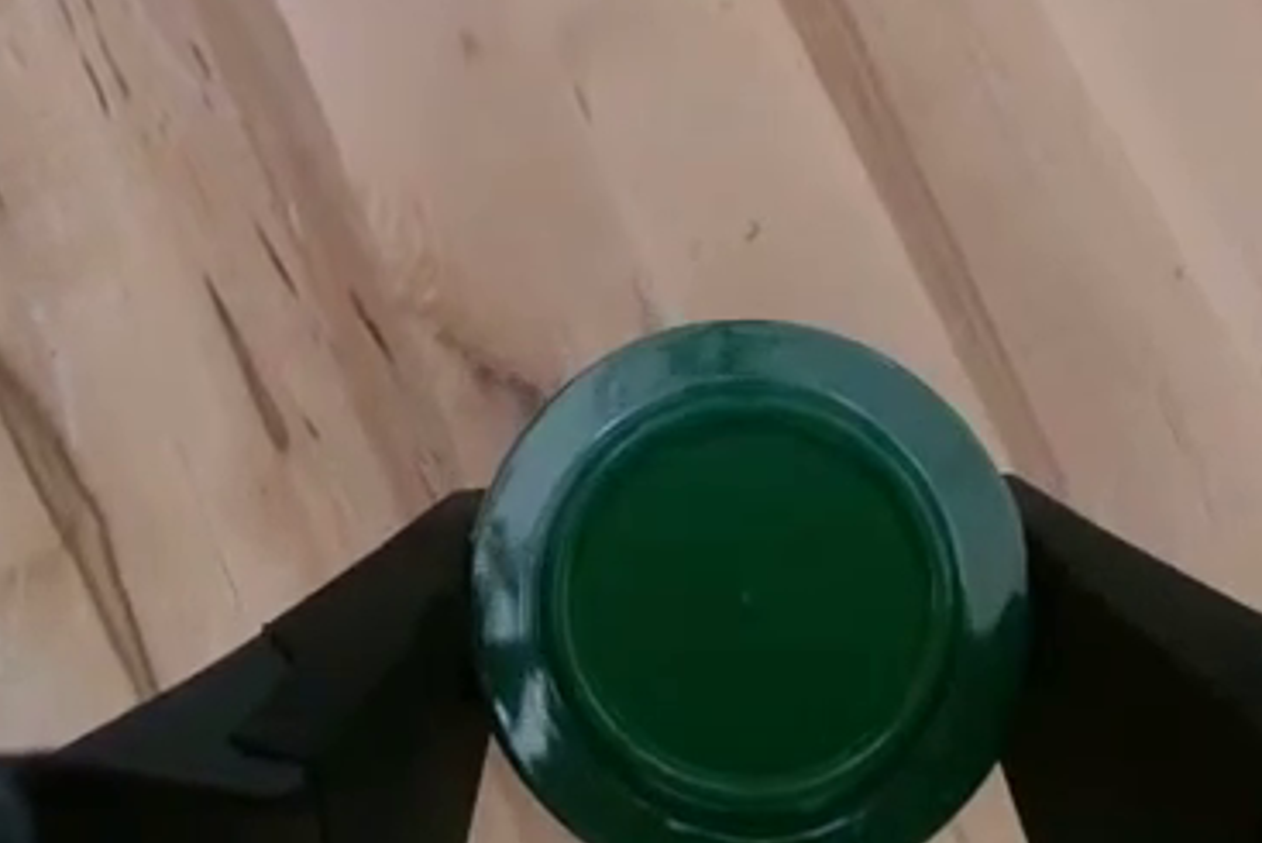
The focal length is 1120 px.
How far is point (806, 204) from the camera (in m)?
0.20
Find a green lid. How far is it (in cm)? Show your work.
Location: (754, 555)
Opposite edges: (479, 610), (1023, 610)
Size in pixels = 1023 - 479 = 544 px
Real size ≈ 4.2 cm
Depth = focal length · real size / size in pixels = 1120 · 4.2 / 544 = 8.6 cm
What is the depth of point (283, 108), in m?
0.21
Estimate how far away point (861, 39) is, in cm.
20.7
